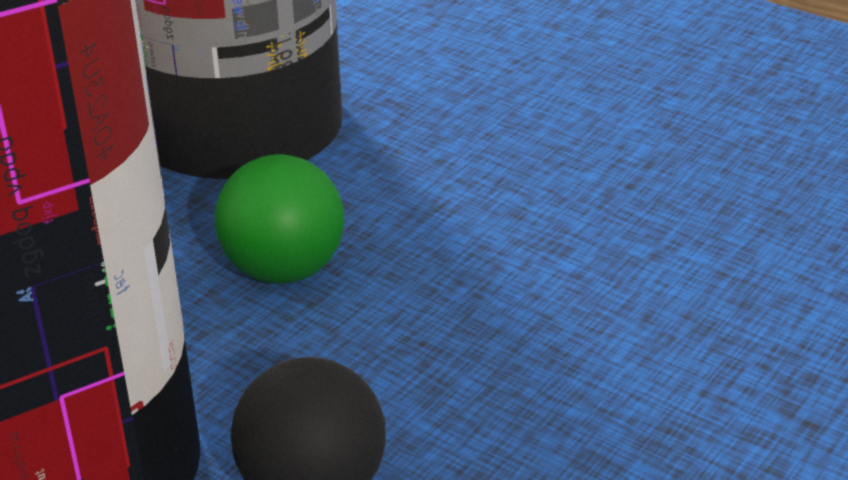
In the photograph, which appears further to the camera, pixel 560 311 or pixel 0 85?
pixel 560 311

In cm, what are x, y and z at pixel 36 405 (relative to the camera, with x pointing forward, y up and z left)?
(24.7, -2.7, 6.3)

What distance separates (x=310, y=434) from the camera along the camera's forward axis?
14.51 inches

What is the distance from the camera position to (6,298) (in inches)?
9.20

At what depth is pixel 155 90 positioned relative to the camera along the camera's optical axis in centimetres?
50.9

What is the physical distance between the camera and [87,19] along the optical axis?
309 mm

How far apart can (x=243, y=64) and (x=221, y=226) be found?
6.7 centimetres

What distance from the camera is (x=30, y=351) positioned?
241 millimetres

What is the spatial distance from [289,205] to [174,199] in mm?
79

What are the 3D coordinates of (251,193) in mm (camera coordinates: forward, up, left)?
(449, 14, 51)

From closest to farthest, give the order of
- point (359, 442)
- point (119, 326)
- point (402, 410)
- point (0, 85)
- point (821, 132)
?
point (0, 85) < point (119, 326) < point (359, 442) < point (402, 410) < point (821, 132)

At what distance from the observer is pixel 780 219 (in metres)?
0.495

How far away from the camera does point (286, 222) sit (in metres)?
0.447

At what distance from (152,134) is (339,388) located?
79 millimetres

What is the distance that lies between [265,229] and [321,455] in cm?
9.8

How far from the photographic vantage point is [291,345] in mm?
448

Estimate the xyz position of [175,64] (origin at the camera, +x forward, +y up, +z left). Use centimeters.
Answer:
(49.7, 5.8, 8.2)

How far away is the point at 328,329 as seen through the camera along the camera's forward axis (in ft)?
1.489

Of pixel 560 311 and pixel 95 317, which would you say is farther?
pixel 560 311

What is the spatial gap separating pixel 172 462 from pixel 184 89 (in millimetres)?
157

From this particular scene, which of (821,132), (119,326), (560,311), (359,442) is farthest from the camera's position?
(821,132)

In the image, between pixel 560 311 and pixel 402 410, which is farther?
pixel 560 311

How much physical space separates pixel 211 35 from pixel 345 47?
0.114 meters
